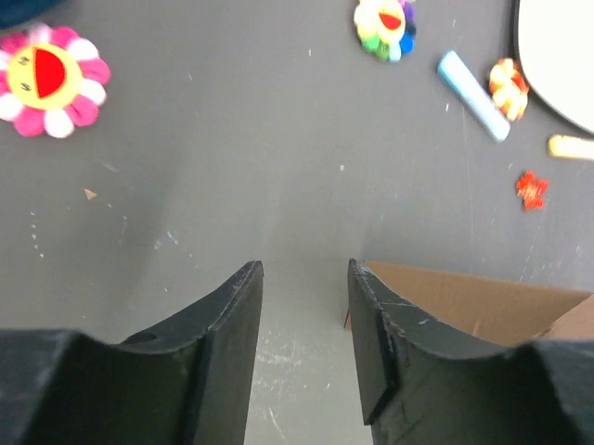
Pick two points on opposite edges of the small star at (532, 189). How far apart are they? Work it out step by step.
Real size ~ 4.5 cm
Edges: (532, 171), (532, 209)
Size in pixels = 209 - 171 = 38 px
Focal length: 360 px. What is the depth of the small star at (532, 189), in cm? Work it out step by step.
Depth = focal length * real size / size in pixels = 360 * 4.5 / 38 = 42.6 cm
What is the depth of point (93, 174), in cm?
23.6
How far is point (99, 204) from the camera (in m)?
0.24
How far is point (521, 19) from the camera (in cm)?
44.2
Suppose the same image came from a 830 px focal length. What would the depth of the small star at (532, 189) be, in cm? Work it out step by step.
Depth = focal length * real size / size in pixels = 830 * 4.5 / 38 = 98.3 cm
